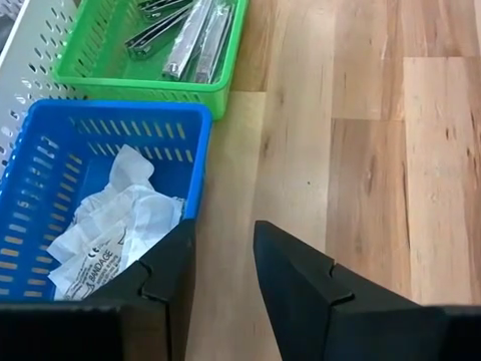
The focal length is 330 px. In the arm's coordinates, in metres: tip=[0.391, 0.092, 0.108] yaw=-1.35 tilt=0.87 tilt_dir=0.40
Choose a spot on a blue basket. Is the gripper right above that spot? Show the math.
Blue basket: at (77, 130)
Spot straight below the gripper: (248, 290)
Error right in the picture: about -0.098 m
Error up in the picture: about 0.094 m
Picture right, in the arm's axes = (cos(yaw), sin(yaw)) = (cos(-1.35), sin(-1.35)) = (0.219, -0.976)
Picture up, in the arm's axes = (-sin(yaw), cos(yaw)) = (0.976, 0.219)
Move = error right * picture right + error up * picture up = -0.098 * (0.219, -0.976) + 0.094 * (0.976, 0.219) = (0.070, 0.116) m
Target = tip + move = (0.391, 0.092) + (0.070, 0.116) = (0.461, 0.208) m
Length of the move = sqrt(0.070^2 + 0.116^2) = 0.135 m
Lined up (within 0.02 m)? 0.135 >= 0.02, so no
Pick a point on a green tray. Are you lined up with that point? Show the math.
Green tray: at (95, 68)
Spot straight below the gripper: (248, 290)
Error right in the picture: about -0.093 m
Error up in the picture: about 0.147 m
Picture right, in the arm's axes = (cos(yaw), sin(yaw)) = (cos(-1.35), sin(-1.35)) = (0.219, -0.976)
Picture up, in the arm's axes = (-sin(yaw), cos(yaw)) = (0.976, 0.219)
Move = error right * picture right + error up * picture up = -0.093 * (0.219, -0.976) + 0.147 * (0.976, 0.219) = (0.123, 0.123) m
Target = tip + move = (0.391, 0.092) + (0.123, 0.123) = (0.514, 0.215) m
Length of the move = sqrt(0.123^2 + 0.123^2) = 0.174 m
Lined up (within 0.02 m)? 0.174 >= 0.02, so no
